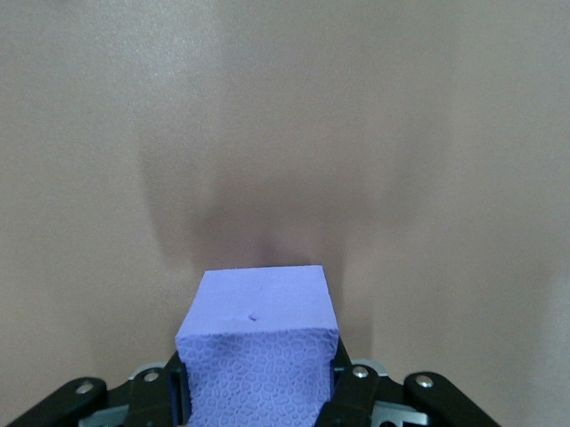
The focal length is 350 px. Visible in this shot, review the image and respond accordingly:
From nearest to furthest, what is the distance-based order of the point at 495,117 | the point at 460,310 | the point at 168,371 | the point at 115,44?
1. the point at 168,371
2. the point at 115,44
3. the point at 495,117
4. the point at 460,310

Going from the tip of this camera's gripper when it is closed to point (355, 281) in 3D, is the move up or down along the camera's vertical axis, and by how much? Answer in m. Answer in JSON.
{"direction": "up", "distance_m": 0.024}

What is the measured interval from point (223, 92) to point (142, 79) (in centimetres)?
3.6

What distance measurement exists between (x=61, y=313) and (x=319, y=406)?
0.444 feet

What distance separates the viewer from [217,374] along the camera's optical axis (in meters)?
0.117

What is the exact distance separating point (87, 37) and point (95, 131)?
38 millimetres

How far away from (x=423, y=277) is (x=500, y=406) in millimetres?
109

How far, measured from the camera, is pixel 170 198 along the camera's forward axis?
16.3cm

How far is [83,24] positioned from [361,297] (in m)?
0.181

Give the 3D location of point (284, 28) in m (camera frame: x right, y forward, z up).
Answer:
(-0.001, 0.149, 0.081)

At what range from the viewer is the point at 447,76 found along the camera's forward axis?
6.32 inches

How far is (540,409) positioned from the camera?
218 millimetres

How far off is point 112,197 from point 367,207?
0.123 m

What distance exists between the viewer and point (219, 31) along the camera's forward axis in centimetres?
14.7

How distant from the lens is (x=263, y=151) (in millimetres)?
162

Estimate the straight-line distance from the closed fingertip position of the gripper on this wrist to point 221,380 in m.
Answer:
0.048

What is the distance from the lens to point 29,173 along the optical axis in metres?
0.155

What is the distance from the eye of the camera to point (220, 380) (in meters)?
0.118

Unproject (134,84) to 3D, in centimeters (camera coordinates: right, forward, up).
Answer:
(-6.7, 15.0, 5.7)

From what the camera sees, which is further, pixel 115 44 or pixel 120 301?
pixel 120 301

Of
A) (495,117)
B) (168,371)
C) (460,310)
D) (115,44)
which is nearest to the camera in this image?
(168,371)

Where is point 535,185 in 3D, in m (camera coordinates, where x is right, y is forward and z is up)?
(0.130, 0.178, 0.015)

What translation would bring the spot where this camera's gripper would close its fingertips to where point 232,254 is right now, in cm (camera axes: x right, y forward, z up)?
(-1.7, 0.9, 4.0)

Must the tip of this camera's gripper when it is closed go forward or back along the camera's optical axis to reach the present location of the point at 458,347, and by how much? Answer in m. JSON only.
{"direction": "forward", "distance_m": 0.036}

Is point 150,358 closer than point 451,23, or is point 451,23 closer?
point 451,23

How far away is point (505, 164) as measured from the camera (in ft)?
0.571

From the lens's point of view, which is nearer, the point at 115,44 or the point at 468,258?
the point at 115,44
